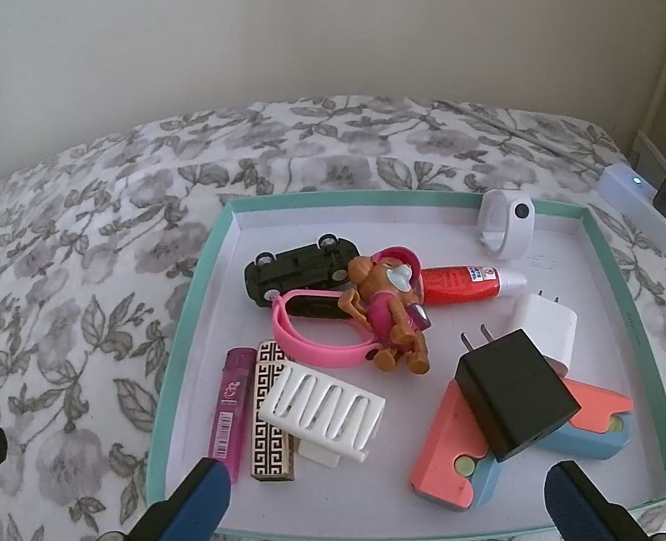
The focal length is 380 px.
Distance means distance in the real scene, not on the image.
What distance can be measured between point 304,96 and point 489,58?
0.26 meters

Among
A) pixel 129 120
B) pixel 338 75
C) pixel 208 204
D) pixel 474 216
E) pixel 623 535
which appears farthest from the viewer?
pixel 129 120

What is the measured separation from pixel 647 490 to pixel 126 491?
0.32 meters

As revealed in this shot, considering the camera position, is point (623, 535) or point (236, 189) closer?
point (623, 535)

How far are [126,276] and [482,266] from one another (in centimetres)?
28.6

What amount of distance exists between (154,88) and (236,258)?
432mm

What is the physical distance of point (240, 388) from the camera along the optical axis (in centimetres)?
20.3

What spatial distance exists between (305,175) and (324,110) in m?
0.15

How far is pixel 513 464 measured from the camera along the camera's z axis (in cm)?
16.5

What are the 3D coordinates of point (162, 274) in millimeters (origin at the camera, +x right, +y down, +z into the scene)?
(-141, -2, 294)

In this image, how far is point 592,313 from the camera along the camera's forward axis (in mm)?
222

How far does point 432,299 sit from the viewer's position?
0.23m

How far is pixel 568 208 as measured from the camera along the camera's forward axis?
26.0 cm

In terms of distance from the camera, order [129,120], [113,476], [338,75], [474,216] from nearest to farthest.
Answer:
[113,476]
[474,216]
[338,75]
[129,120]

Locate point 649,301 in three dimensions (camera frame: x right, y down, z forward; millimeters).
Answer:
(250, 10, 227)

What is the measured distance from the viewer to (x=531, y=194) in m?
0.31

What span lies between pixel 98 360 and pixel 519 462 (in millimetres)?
295

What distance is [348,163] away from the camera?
13.57 inches

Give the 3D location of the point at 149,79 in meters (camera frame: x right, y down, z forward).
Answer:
(-0.298, -0.319, 0.507)

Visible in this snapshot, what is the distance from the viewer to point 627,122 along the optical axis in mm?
433

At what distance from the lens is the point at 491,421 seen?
0.14 m

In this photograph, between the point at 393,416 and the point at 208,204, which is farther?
the point at 208,204

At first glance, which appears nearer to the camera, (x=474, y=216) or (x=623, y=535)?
(x=623, y=535)
